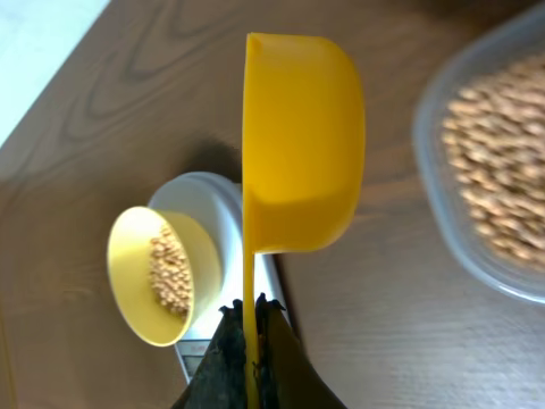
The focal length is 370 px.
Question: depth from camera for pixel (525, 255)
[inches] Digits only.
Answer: 6.7

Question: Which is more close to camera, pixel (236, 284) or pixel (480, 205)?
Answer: pixel (480, 205)

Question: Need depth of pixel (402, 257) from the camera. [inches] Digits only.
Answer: 10.3

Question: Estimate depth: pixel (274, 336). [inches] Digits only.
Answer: 2.9

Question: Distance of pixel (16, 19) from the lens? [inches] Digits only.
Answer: 17.1

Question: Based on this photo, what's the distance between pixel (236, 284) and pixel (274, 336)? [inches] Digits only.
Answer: 9.5

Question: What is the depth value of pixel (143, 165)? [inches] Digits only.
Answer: 17.0

